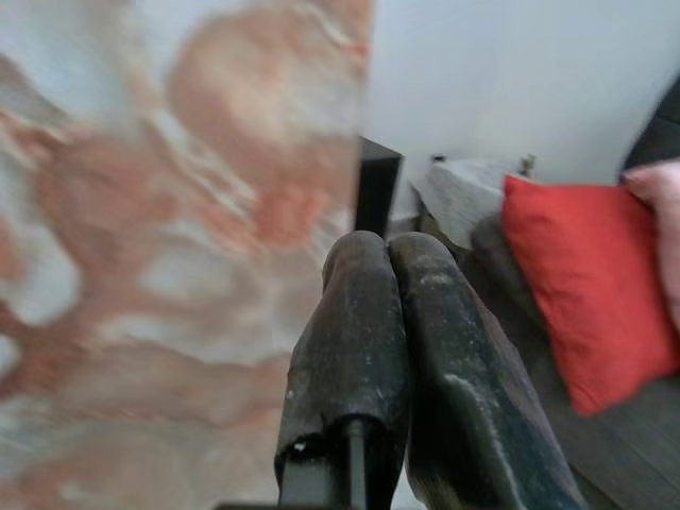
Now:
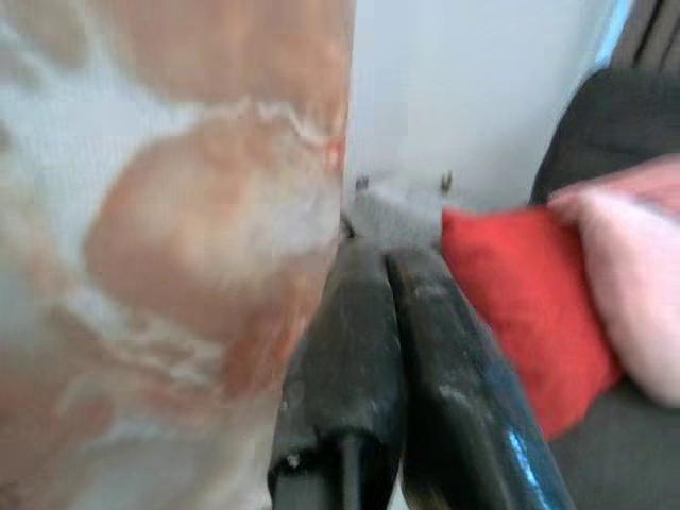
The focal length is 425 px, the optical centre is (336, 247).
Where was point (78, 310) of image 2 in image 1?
[159, 124]
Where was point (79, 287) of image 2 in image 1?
[161, 107]
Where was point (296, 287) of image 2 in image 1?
[322, 166]
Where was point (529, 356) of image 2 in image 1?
[577, 325]
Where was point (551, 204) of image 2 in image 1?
[628, 181]
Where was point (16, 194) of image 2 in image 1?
[129, 31]
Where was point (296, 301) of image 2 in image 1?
[321, 178]
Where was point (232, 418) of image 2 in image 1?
[262, 258]
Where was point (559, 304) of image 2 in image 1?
[617, 278]
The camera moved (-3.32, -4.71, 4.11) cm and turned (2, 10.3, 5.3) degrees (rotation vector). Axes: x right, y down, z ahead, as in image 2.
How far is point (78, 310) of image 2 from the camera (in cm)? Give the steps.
Same point in image 1: (159, 124)
Lens distortion: small
Corrected for the turn = (159, 124) rotated by (-2, -10.3, -5.3) degrees = (52, 150)
Parallax in y = 150 − 310 = -160 px
Pixels from centre = 150 − 247 = -97 px
Depth = (focal length × move down − pixels from centre × move ahead) / parallax = (425 × (-4.71) − (-97) × 4.11) / (-160) = (-2001.75 − (-398.67)) / (-160) = -1603.08 / (-160) = 10.0 cm
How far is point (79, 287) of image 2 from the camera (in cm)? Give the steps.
Same point in image 1: (161, 107)
Lens distortion: small
Corrected for the turn = (161, 107) rotated by (-2, -10.3, -5.3) degrees = (53, 132)
Parallax in y = 132 − 287 = -155 px
Pixels from centre = 132 − 247 = -115 px
Depth = (focal length × move down − pixels from centre × move ahead) / parallax = (425 × (-4.71) − (-115) × 4.11) / (-155) = (-2001.75 − (-472.65)) / (-155) = -1529.1 / (-155) = 9.9 cm
